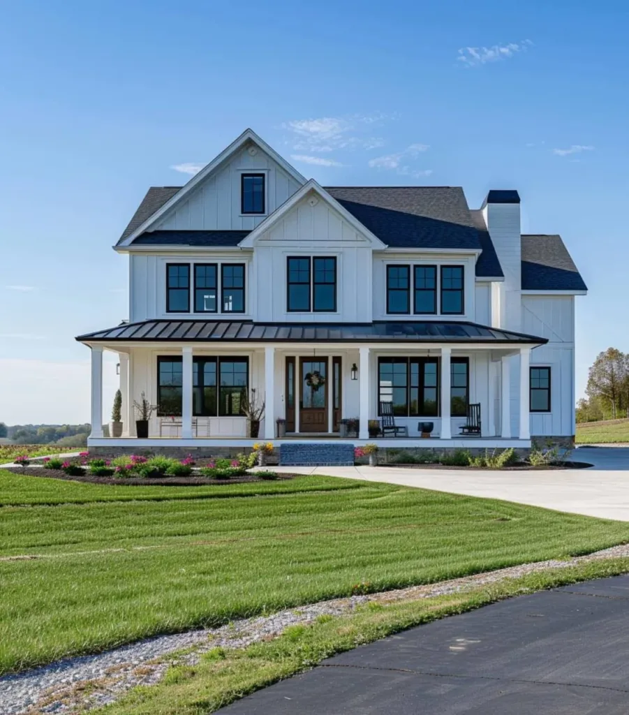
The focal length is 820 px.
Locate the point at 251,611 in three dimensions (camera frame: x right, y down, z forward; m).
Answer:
(-0.54, 2.19, 7.11)

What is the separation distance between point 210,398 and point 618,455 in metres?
13.0

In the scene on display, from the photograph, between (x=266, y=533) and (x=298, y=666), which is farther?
(x=266, y=533)

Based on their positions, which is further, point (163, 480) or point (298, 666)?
point (163, 480)

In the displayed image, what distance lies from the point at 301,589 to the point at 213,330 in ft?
54.9

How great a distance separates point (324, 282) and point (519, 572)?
17.4m

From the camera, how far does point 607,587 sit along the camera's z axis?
787 centimetres

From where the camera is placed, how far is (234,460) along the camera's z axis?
20.3 metres

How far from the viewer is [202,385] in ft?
84.2

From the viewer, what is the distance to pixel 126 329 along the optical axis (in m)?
24.0

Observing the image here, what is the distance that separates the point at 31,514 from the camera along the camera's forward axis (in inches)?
524

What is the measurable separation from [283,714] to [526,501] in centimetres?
1056

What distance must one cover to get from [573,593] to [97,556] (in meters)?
5.48

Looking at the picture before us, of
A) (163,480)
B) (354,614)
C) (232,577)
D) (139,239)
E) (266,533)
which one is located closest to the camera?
(354,614)

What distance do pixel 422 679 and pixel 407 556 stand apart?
453 centimetres

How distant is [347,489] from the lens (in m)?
16.1

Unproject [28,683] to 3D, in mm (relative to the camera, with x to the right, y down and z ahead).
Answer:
(-1894, 2160, 5465)

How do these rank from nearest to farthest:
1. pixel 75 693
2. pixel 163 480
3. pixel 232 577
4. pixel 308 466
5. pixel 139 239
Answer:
pixel 75 693 → pixel 232 577 → pixel 163 480 → pixel 308 466 → pixel 139 239

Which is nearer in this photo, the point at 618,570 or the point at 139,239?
the point at 618,570

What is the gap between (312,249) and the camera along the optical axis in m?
25.2

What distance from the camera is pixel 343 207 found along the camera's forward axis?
25.4 m

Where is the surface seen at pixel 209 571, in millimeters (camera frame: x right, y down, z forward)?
(-1123, 2295, 8836)

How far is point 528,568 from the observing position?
29.0 ft
